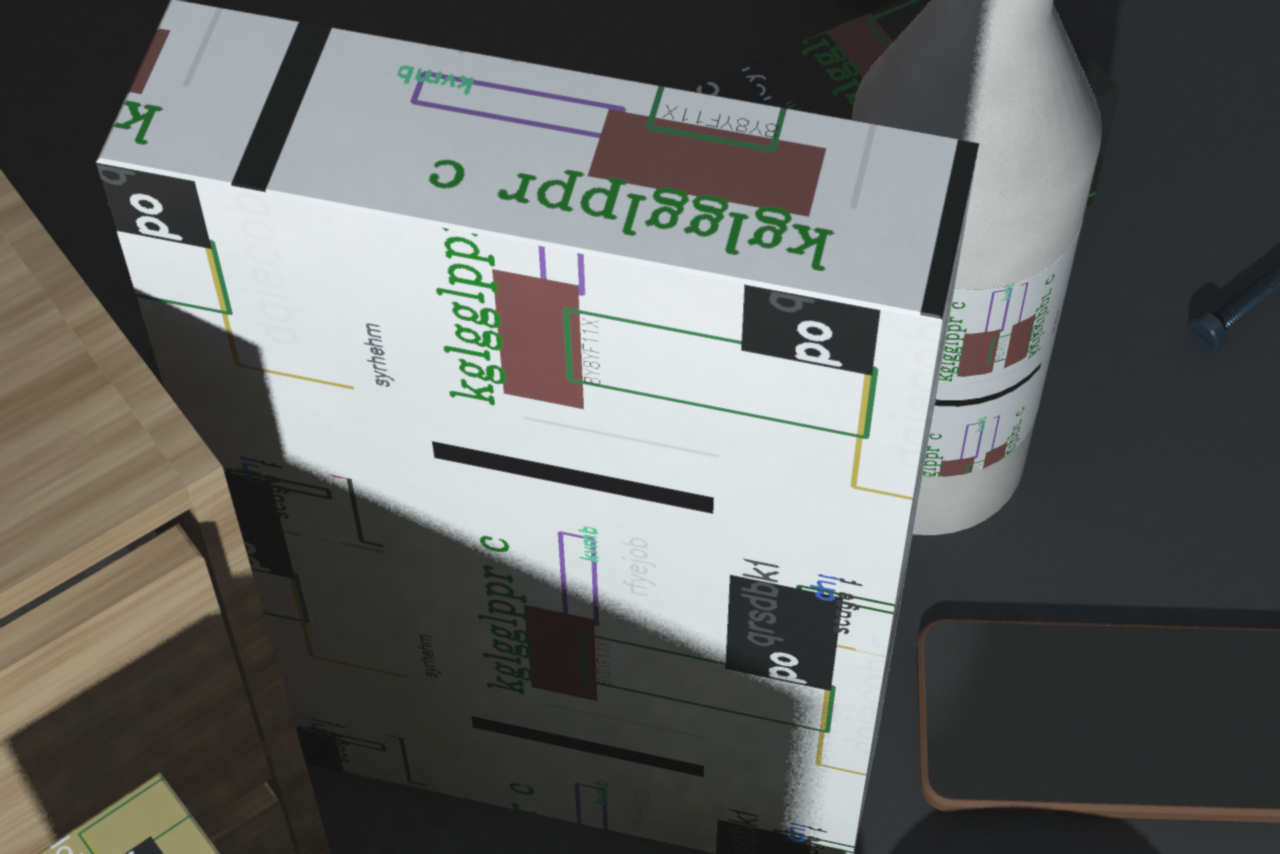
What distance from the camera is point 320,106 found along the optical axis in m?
0.577

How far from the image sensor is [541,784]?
31.68 inches

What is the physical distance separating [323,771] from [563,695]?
0.129m

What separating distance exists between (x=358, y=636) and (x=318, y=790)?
0.355ft

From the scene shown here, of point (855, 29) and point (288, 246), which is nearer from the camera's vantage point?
point (288, 246)

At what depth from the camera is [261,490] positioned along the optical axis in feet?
2.240

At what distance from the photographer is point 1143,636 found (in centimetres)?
85.3

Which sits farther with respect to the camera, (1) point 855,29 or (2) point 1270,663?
(1) point 855,29

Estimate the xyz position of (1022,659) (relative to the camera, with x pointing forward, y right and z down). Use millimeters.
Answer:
(848, 132, 80)

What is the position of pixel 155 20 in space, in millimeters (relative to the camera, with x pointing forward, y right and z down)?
(1023, -202, -170)

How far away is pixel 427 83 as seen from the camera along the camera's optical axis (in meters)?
0.581

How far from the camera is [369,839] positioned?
0.822 meters

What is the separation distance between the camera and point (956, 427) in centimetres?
82.5

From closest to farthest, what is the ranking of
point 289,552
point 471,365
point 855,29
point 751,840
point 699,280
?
1. point 699,280
2. point 471,365
3. point 289,552
4. point 751,840
5. point 855,29

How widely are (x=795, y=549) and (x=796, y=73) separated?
31.8cm

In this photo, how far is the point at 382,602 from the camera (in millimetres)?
722

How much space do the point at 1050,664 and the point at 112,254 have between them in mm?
394

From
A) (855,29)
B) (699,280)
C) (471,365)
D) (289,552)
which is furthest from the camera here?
(855,29)

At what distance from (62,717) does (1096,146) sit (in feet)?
1.156

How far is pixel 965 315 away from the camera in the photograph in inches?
30.36

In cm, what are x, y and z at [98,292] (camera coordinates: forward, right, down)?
(94.7, -20.9, -5.2)

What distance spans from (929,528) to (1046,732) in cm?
9.0
